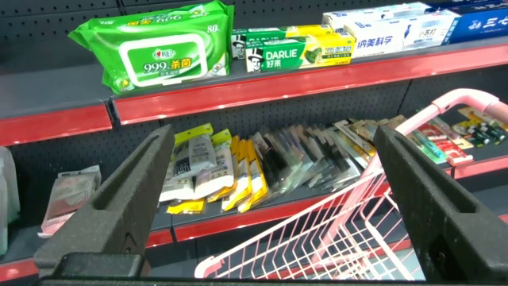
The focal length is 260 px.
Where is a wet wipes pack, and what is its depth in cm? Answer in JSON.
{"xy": [161, 48], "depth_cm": 35.5}
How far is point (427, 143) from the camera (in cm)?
90.0
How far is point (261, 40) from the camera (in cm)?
42.9
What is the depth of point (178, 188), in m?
0.728
